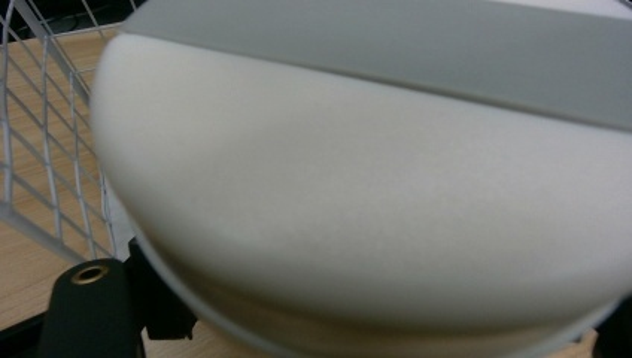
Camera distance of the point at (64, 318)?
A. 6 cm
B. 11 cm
A. 6 cm
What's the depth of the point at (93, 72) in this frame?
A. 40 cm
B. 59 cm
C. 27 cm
C. 27 cm
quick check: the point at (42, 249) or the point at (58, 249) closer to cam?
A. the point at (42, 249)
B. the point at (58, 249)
B. the point at (58, 249)
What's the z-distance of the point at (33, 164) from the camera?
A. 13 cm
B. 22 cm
B. 22 cm
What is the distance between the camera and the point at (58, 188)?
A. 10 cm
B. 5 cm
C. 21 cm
C. 21 cm
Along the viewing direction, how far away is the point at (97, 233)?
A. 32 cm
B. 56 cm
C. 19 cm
C. 19 cm
